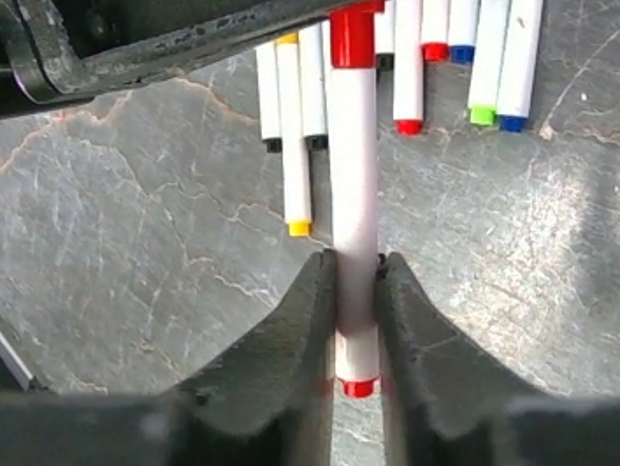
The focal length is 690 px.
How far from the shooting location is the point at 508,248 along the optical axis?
0.214 metres

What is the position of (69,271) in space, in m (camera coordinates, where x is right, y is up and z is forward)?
(-0.121, -0.019, 0.359)

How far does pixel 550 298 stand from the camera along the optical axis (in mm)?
207

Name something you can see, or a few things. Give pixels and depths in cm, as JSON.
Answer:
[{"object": "white-barrelled pen", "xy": [360, 196], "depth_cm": 13.8}]

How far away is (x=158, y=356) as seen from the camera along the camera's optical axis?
31.7 cm

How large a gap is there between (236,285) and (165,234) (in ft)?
0.157

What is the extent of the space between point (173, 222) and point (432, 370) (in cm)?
23.9

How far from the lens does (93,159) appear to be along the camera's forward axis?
34.6 centimetres

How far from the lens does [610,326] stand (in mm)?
196

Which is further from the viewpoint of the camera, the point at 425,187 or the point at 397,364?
the point at 425,187

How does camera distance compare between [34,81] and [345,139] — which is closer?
[34,81]

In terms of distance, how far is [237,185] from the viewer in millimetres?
286

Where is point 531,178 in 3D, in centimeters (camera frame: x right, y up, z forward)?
(6.9, 1.7, 20.9)

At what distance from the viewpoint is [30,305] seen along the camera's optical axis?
38.1cm

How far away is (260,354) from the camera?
0.091 meters

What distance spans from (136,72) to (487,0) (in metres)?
0.135

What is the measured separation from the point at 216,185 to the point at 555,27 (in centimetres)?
15.2

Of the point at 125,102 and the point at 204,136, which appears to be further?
the point at 125,102
